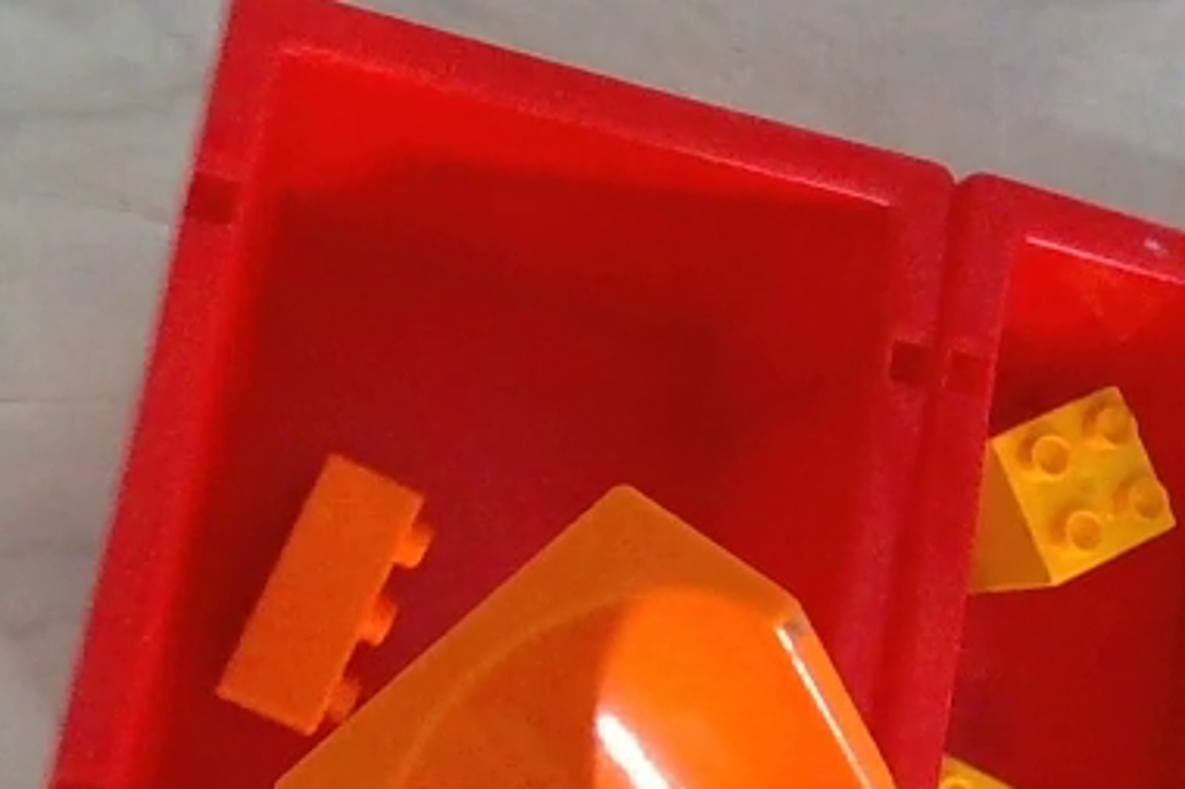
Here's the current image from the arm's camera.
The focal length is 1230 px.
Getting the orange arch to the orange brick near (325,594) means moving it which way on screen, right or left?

left

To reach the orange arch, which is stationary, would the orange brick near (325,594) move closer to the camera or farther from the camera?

closer

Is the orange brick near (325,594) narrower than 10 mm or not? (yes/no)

no

